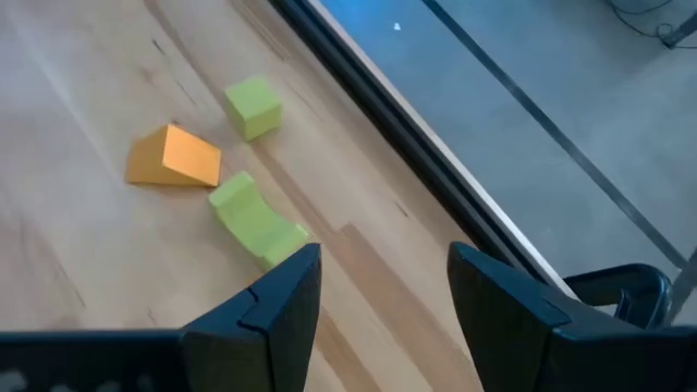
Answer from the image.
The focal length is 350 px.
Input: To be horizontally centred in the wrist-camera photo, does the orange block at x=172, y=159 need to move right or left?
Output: Right
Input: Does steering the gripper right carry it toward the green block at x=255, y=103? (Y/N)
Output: N
